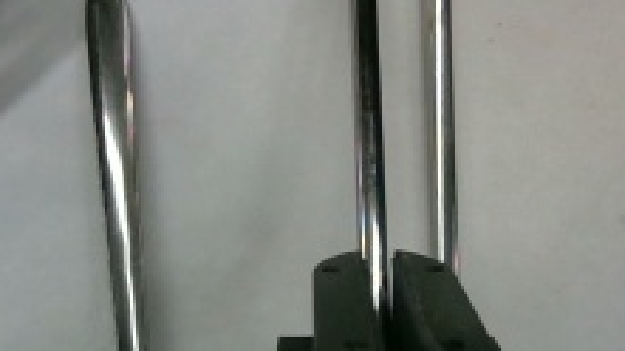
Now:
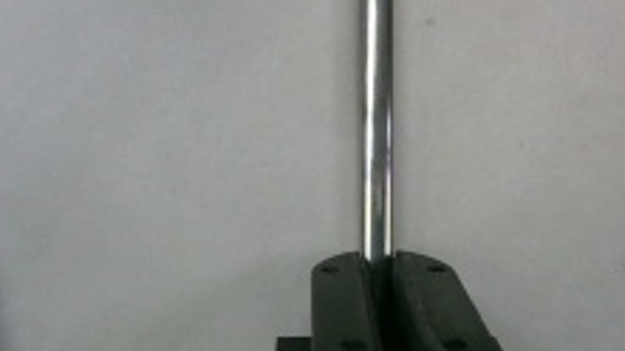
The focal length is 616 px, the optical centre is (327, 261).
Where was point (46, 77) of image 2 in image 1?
[218, 42]
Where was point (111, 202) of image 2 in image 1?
[256, 134]
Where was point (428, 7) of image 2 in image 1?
[491, 30]
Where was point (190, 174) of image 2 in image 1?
[316, 121]
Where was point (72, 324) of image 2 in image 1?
[215, 219]
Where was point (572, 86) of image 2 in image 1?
[587, 94]
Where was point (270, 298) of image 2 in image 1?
[367, 216]
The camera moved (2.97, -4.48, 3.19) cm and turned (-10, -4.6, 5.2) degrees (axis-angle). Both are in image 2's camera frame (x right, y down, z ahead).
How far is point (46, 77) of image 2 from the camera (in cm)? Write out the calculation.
In image 1: (218, 42)
Lens distortion: small
Corrected for the turn = (218, 42) rotated by (10, 4.6, -5.2) degrees = (236, -75)
Disparity in x = 236 − 46 = 190 px
Pixels from centre = 236 − 327 = -91 px
Depth = (focal length × move right − pixels from centre × move ahead) ÷ disparity = (616 × 2.97 − (-91) × 3.19) ÷ 190 = (1829.52 − (-290.29)) ÷ 190 = 2119.81 ÷ 190 = 11.2 cm
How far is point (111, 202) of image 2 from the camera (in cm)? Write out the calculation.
In image 1: (256, 134)
Lens distortion: small
Corrected for the turn = (256, 134) rotated by (10, 4.6, -5.2) degrees = (287, 23)
Disparity in y = 23 − 202 = -179 px
Pixels from centre = 23 − 261 = -238 px
Depth = (focal length × move down − pixels from centre × move ahead) ÷ disparity = (616 × (-4.48) − (-238) × 3.19) ÷ (-179) = (-2759.68 − (-759.22)) ÷ (-179) = -2000.46 ÷ (-179) = 11.2 cm
